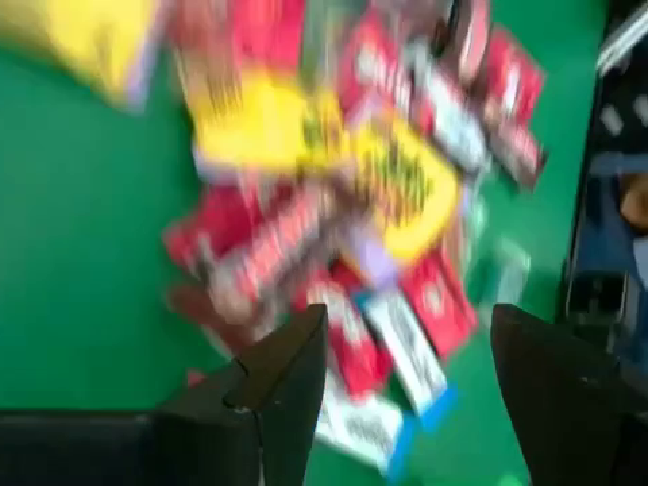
**Depth reading at pixel (50, 223), in m? Format: JSON**
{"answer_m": 0.171}

**Depth difference? pixel (478, 327) vs. pixel (367, 193). Measure in m. Format: JSON**
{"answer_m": 0.070}

**Guess how far pixel (623, 334) is from the lens. Measure in m. Format: JSON**
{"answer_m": 0.319}

**Identify the one closer to the camera: pixel (415, 385) or pixel (488, 390). Format: JSON**
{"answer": "pixel (415, 385)"}

